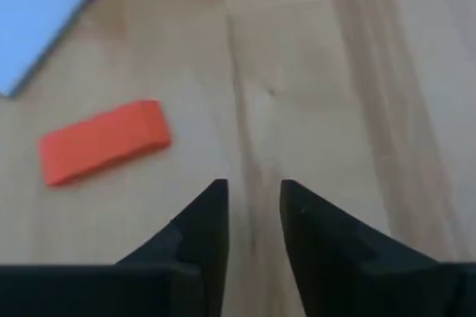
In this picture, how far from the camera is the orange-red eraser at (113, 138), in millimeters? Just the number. 130
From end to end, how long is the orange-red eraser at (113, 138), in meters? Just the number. 0.050
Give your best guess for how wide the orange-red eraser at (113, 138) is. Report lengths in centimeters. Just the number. 2.1
